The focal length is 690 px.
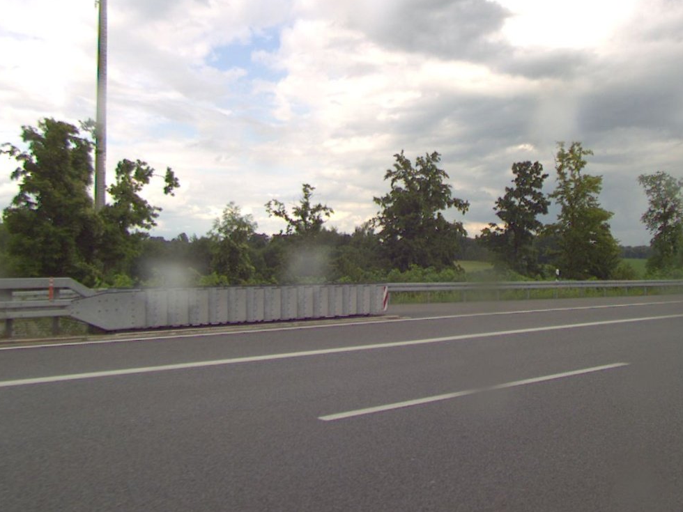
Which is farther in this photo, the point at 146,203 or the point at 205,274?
the point at 146,203

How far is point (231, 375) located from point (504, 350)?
506cm

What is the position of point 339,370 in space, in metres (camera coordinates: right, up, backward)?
(-0.02, -1.53, -9.64)

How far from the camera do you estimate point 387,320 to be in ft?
57.6

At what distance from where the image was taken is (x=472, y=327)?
51.8 ft

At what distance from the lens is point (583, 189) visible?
47.0 m

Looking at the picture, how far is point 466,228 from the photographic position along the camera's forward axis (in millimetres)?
48225

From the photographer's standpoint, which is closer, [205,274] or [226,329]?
[226,329]

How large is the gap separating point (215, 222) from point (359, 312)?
13562 millimetres

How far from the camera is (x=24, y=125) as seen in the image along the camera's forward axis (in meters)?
28.3

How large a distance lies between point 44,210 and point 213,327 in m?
15.7

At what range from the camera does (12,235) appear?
28.5 m

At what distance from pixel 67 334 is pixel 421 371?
314 inches

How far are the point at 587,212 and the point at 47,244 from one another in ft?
113

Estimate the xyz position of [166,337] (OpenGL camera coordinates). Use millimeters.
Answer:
(-3481, -1552, -13705)

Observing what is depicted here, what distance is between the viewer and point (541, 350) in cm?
1187

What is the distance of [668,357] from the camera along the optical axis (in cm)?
1078

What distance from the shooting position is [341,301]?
18.3 metres

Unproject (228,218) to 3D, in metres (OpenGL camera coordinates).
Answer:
(-5.13, 1.63, -31.43)

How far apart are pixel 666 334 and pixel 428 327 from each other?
4966 mm

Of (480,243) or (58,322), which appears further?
(480,243)

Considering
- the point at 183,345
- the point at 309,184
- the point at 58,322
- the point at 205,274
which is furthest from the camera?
the point at 309,184

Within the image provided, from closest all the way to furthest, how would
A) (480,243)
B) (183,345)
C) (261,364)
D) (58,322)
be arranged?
(261,364)
(183,345)
(58,322)
(480,243)
